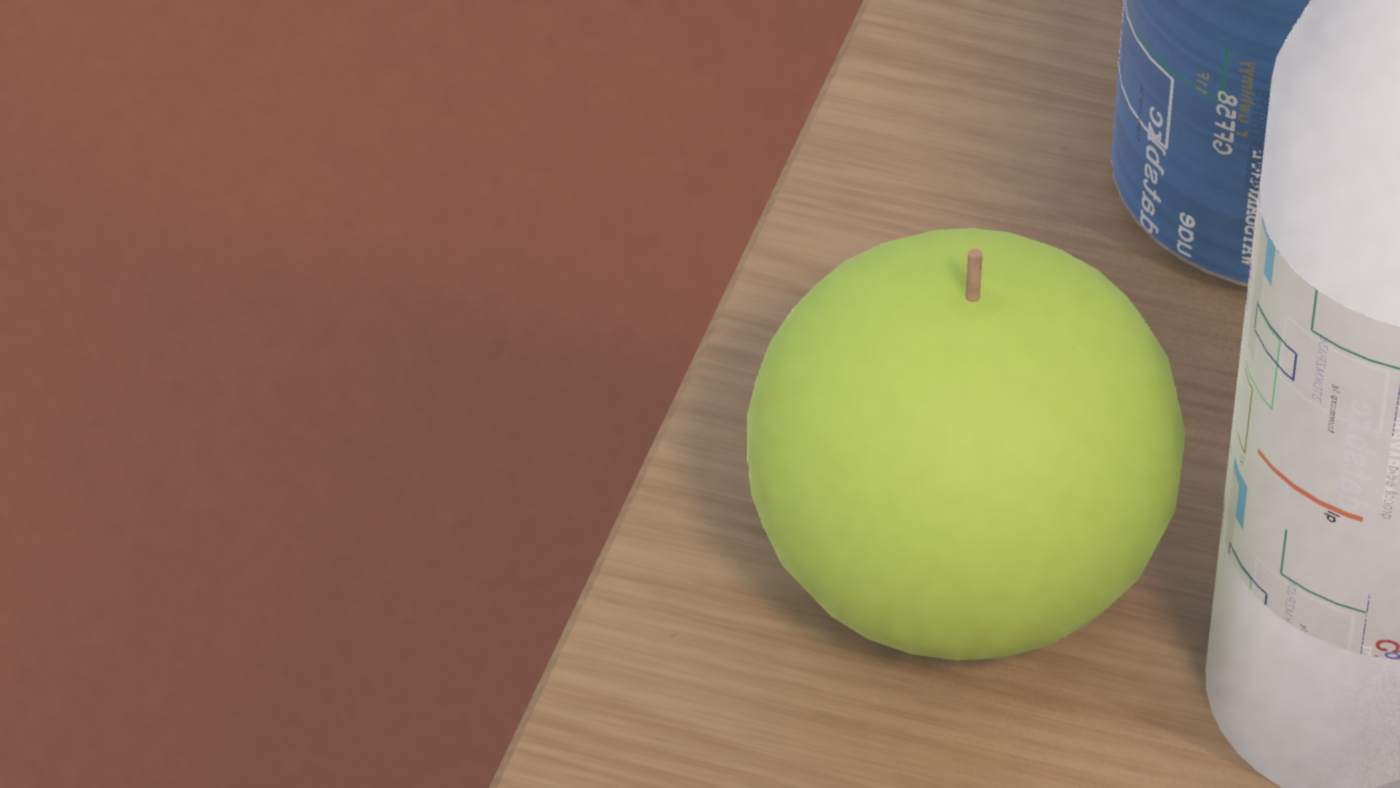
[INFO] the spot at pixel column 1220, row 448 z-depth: 0.870 meters
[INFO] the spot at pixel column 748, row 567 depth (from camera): 0.848 meters
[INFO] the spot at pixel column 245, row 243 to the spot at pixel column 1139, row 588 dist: 1.249 meters
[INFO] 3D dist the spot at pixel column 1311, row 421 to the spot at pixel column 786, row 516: 0.100 meters
